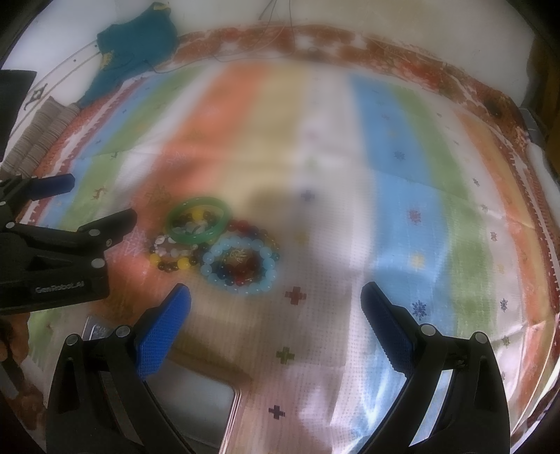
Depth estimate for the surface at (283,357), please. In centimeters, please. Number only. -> 16.1
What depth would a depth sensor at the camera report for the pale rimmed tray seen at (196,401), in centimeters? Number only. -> 9.3
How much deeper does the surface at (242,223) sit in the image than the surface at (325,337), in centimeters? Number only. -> 5.8
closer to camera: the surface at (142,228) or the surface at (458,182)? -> surface at (142,228)
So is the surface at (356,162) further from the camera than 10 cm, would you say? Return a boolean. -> True
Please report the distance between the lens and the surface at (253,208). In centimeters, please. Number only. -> 24.1
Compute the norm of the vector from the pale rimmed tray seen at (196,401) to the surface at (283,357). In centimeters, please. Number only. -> 8.7
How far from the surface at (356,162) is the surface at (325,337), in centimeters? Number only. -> 22.1
